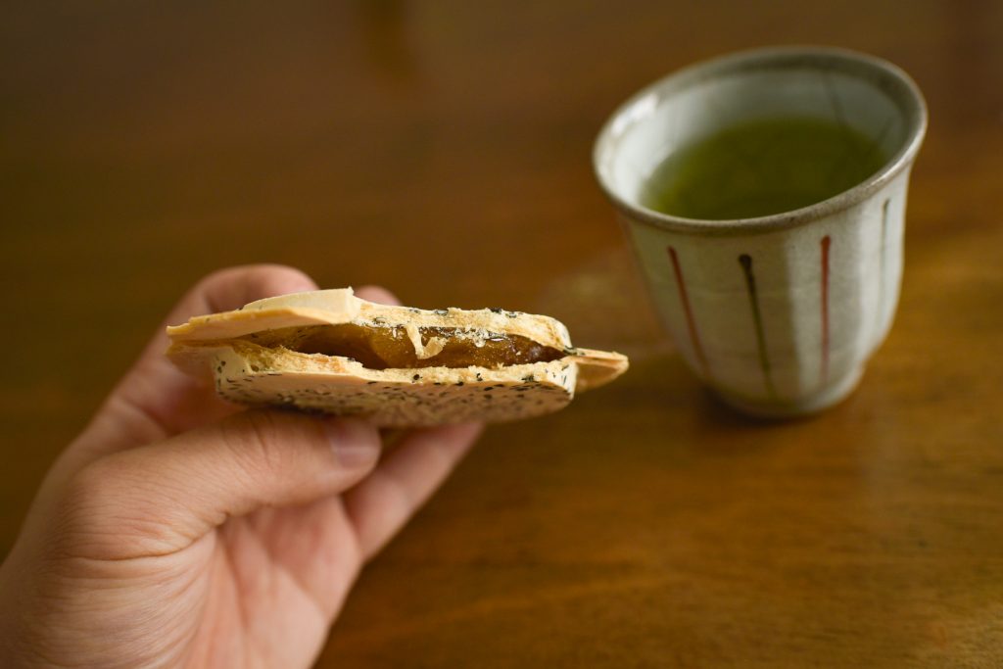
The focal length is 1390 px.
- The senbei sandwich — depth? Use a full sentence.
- The senbei sandwich has a depth from the camera of 10.7 inches.
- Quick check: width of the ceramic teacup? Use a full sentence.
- Measured across, the ceramic teacup comes to 3.2 inches.
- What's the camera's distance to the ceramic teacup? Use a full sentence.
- In this image, the depth of the ceramic teacup is roughly 11.5 inches.
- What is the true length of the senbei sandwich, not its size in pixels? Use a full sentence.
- The real-world length of the senbei sandwich comes to approximately 3.5 inches.
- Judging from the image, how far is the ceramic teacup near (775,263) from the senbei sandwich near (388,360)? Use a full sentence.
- The senbei sandwich near (388,360) lies at a distance from the ceramic teacup near (775,263) of about 3.3 inches.
